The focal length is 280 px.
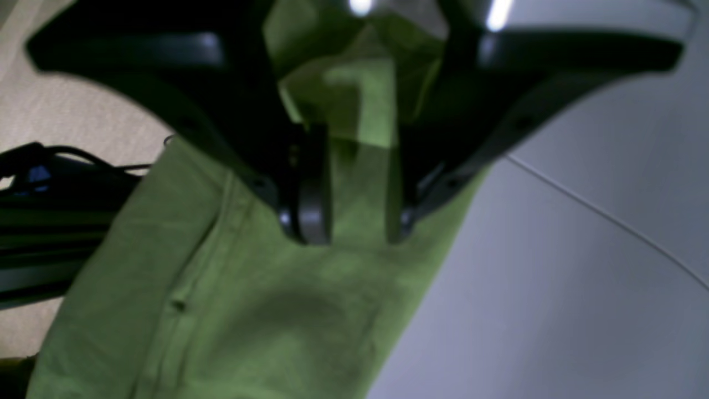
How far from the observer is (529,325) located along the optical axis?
13.8cm

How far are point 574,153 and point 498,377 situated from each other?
11.2 cm

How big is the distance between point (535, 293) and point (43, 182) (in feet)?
1.108

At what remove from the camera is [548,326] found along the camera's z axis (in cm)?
13.7

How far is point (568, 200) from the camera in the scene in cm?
14.1

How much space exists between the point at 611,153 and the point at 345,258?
0.138m

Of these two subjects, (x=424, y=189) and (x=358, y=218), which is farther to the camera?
(x=358, y=218)

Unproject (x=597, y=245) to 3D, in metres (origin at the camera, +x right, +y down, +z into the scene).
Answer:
(0.114, 0.022, 0.139)

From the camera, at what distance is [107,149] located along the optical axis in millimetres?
908

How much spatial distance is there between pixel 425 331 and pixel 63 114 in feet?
4.223

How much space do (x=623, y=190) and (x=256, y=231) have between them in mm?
180

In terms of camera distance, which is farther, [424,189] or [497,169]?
[497,169]

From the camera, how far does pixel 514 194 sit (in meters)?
0.143

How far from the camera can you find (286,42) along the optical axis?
5.81 inches

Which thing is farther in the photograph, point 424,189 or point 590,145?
point 590,145

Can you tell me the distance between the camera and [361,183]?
5.54 inches

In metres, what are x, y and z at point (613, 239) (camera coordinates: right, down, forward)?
(0.121, 0.019, 0.139)

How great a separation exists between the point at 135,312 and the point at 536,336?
0.188 m

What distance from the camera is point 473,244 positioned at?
0.142 m

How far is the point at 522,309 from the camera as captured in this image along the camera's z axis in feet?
0.455

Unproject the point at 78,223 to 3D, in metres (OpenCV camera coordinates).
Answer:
(-0.214, 0.019, 0.232)
